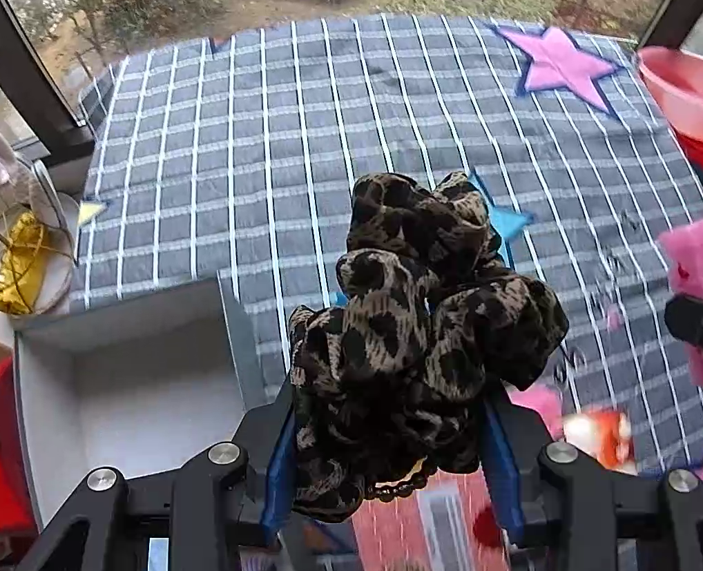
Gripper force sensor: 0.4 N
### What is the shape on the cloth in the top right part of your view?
A pink star

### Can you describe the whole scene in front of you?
I'm above a table covered with a grey checked cloth that has coloured stars on it, next to a window. A bunched-up animal-print fabric item is between my gripper's jaws, and an open, empty grey box sits on the left. Pink and red items are around the right side and below the gripper.

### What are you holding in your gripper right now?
A bunched leopard-print fabric item

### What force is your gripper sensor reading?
0.4 N

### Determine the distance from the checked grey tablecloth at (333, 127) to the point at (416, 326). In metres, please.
0.426 m.

